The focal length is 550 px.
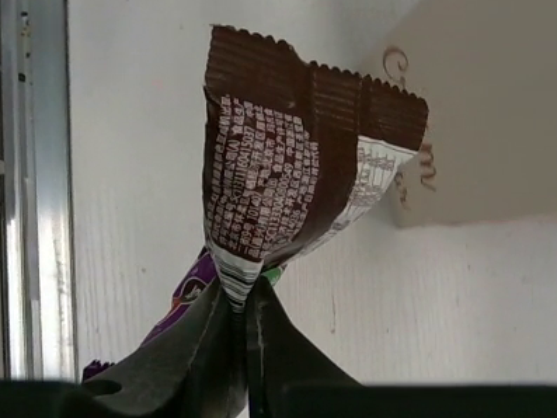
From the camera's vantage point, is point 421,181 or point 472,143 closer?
point 472,143

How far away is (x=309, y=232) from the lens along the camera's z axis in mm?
123

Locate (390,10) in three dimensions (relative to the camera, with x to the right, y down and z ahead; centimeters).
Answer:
(7.4, -13.1, 36.9)

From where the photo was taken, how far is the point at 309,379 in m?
0.079

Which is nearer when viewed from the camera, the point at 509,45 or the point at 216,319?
the point at 216,319

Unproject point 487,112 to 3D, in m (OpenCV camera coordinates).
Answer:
(0.088, -0.041, 0.236)

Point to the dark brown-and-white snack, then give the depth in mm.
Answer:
[292,171], 115 mm

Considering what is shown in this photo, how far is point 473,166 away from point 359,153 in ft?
0.494

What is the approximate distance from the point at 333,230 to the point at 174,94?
23.9 centimetres

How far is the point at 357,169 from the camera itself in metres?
0.124

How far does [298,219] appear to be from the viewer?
119 millimetres

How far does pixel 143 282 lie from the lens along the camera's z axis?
0.326m

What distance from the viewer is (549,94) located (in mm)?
198

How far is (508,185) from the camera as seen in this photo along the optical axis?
23.3cm

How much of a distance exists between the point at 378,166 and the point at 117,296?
238mm

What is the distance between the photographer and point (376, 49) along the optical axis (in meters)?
0.326

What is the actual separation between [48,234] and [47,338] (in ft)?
0.201

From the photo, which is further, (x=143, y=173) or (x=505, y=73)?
(x=143, y=173)
